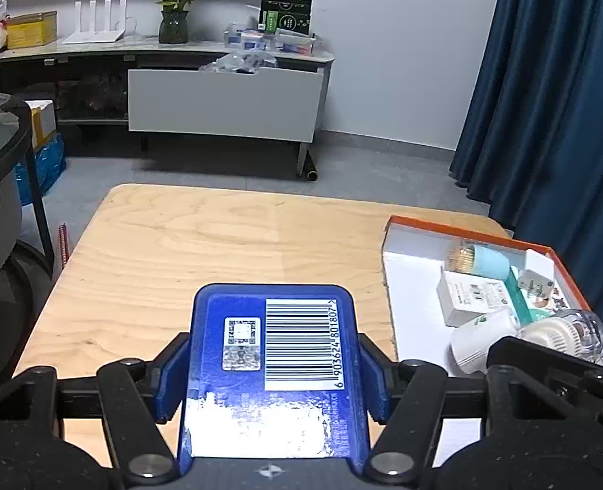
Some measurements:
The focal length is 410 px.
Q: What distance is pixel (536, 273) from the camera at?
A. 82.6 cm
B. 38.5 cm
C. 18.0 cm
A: B.
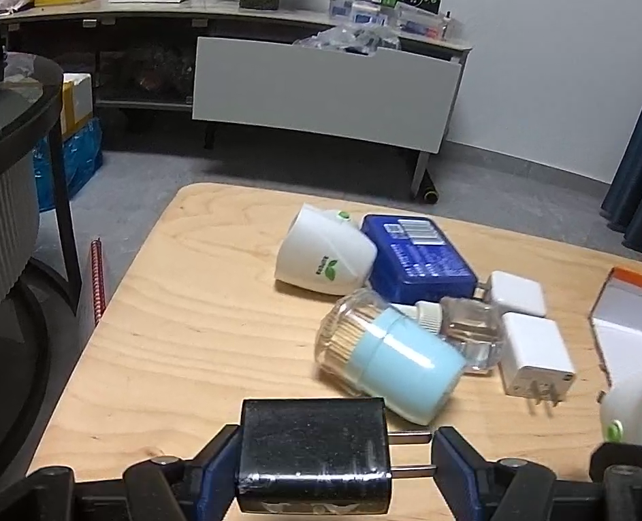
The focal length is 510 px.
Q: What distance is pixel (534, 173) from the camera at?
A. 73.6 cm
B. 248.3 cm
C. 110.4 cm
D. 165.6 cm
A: D.
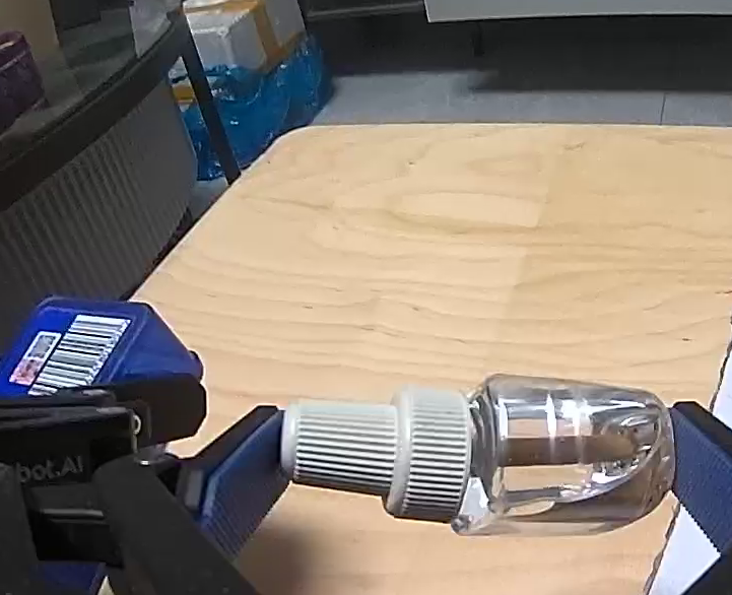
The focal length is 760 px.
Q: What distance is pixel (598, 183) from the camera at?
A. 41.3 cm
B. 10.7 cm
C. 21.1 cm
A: A.
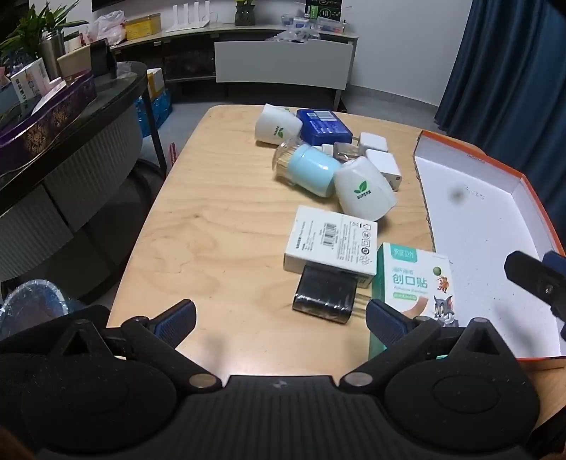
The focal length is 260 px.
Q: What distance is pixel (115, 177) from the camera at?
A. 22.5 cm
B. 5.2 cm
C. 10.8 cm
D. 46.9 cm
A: D.
